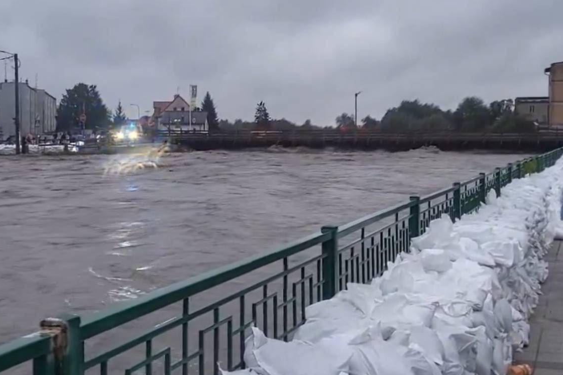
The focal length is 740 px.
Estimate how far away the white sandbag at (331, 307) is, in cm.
414.1
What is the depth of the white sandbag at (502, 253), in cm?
593.8
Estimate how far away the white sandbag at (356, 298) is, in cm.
434.8
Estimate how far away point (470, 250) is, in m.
5.656
